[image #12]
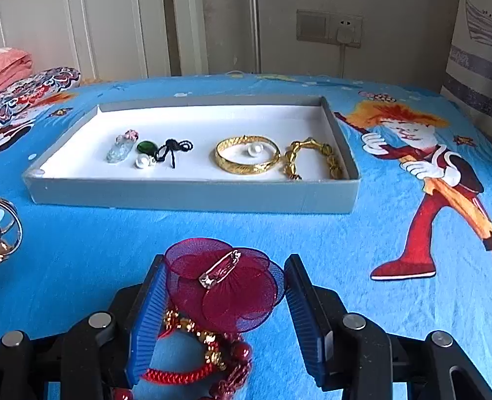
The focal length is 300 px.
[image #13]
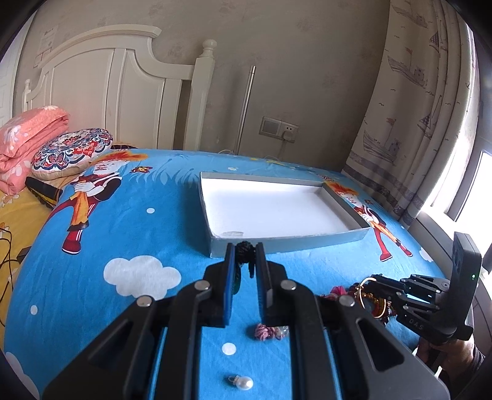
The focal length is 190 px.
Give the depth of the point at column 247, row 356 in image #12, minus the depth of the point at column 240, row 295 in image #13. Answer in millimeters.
-45 mm.
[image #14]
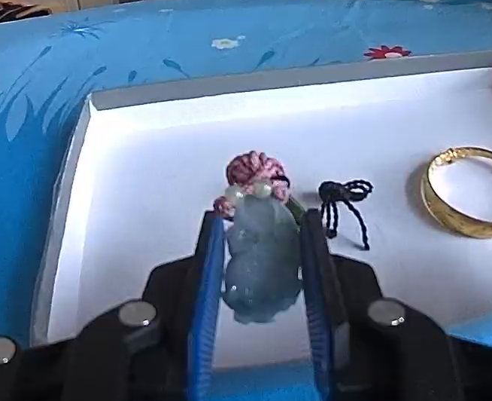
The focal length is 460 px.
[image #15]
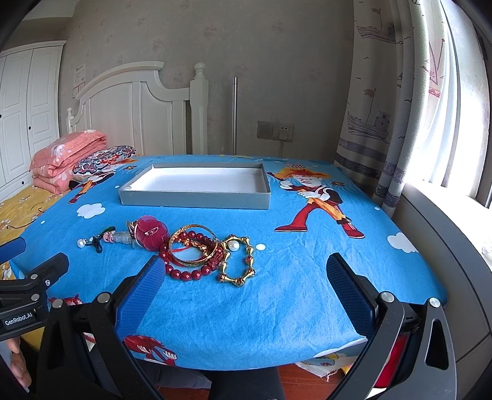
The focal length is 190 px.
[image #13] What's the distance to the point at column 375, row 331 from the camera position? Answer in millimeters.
Roughly 41 mm.
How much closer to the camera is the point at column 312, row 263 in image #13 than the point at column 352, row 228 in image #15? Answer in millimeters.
51 mm.
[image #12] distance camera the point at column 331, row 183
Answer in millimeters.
Roughly 210 mm.
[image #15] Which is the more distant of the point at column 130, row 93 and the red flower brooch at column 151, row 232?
The point at column 130, row 93.
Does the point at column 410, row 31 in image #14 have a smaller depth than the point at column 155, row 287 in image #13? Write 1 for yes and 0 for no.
0
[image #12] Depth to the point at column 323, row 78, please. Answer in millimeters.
Roughly 501 mm.
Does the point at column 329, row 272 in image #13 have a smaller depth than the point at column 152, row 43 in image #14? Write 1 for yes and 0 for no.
1
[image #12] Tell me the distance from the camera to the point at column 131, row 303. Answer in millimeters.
Roughly 82 mm.
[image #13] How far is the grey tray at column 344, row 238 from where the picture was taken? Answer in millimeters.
Roughly 287 mm.
